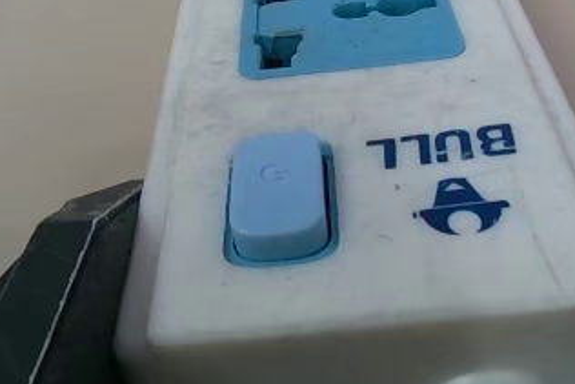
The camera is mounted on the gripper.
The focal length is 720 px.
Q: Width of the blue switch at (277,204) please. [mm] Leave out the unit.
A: 10
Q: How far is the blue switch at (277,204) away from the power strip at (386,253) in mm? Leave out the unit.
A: 13
